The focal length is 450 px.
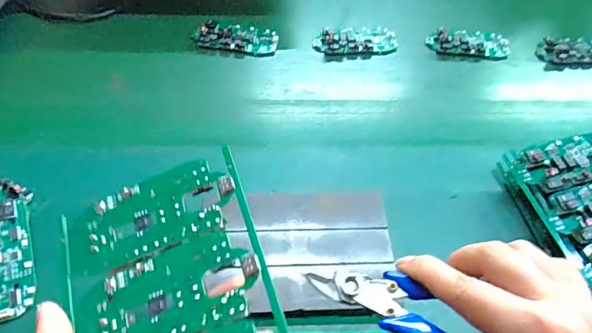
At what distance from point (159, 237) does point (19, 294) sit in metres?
0.150

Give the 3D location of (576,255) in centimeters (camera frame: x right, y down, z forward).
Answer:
(21.3, 6.8, 34.6)

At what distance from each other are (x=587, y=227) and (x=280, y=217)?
9.33 inches

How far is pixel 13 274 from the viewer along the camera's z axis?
323mm

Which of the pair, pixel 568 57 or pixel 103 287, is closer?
pixel 103 287

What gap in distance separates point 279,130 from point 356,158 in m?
0.078

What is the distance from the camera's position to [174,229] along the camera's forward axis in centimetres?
24.5

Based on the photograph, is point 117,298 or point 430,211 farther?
point 430,211

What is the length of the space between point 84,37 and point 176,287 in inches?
14.97

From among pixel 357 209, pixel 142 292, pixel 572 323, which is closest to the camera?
pixel 572 323

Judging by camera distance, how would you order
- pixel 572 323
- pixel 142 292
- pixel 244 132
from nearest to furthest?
pixel 572 323
pixel 142 292
pixel 244 132

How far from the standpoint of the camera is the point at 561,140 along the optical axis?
0.405 meters

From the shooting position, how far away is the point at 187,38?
1.725 ft

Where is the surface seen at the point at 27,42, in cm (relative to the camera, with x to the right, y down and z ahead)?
(-28.1, -13.0, 47.5)

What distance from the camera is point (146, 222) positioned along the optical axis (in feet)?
0.822

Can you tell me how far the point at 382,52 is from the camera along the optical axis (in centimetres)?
52.7

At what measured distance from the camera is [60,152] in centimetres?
40.5

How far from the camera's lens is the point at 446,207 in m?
0.398

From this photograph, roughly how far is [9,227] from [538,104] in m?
0.508

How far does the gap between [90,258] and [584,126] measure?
462 mm

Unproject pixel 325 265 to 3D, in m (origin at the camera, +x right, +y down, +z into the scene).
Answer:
(0.022, 0.075, 0.345)

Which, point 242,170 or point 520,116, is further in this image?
point 520,116

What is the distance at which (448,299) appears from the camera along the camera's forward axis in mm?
225
